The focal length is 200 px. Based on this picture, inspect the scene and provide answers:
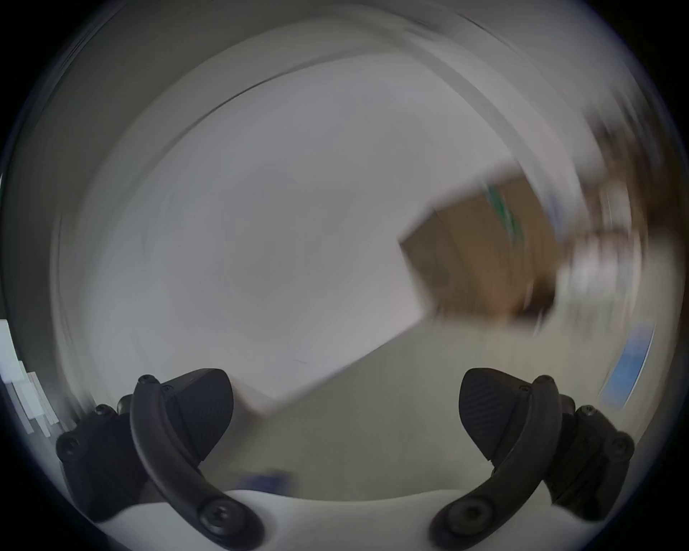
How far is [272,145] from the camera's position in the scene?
43.0cm
